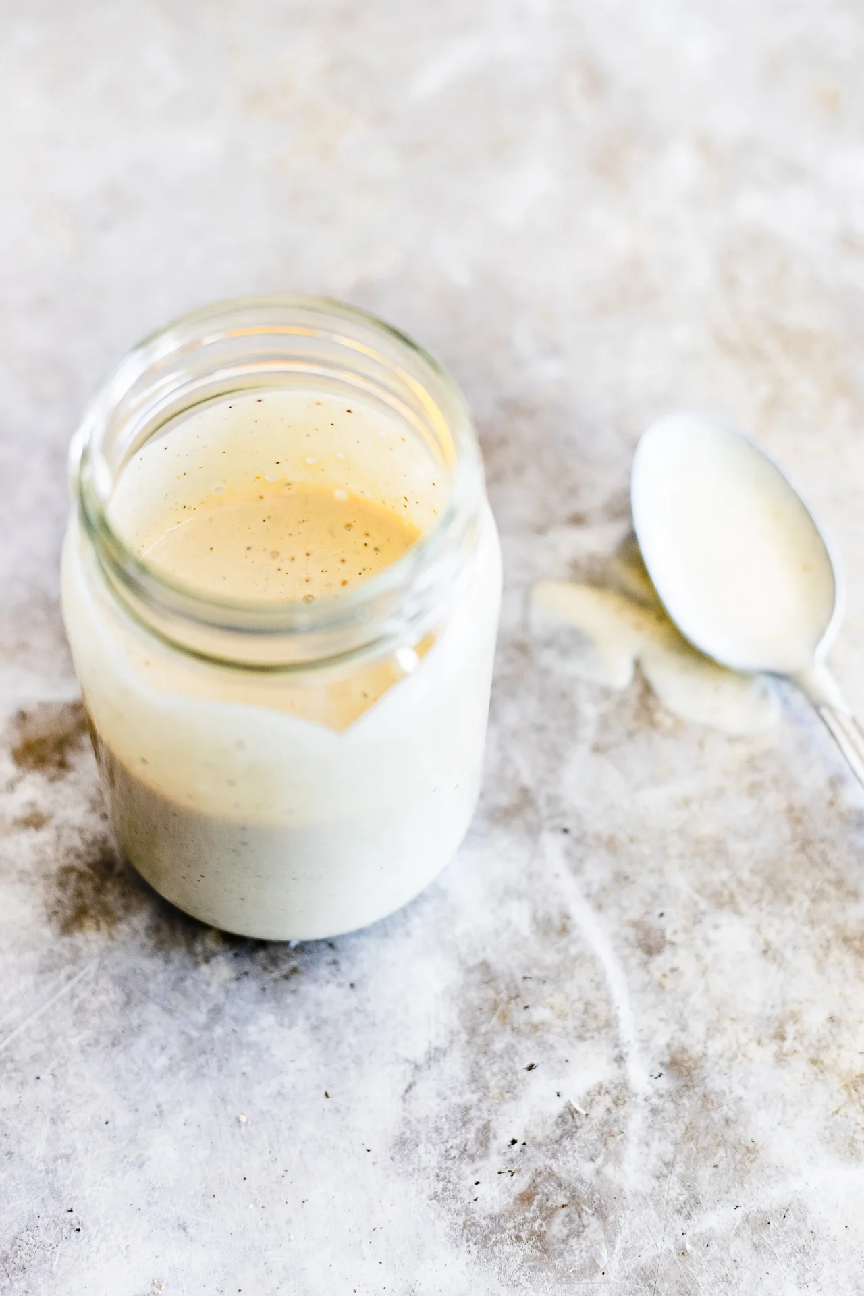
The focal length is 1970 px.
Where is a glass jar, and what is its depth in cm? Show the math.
Pixel: (285, 686)
Endpoints: (270, 297), (301, 935)
Span in pixels = sqrt((301 - 270)^2 + (935 - 297)^2) = 639 px
Real span: about 11.5 cm
Distance = focal length * real span / span in pixels = 1970 * 11.5 / 639 = 35.5 cm
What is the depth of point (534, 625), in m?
0.455
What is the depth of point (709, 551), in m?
0.450
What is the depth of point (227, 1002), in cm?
40.4
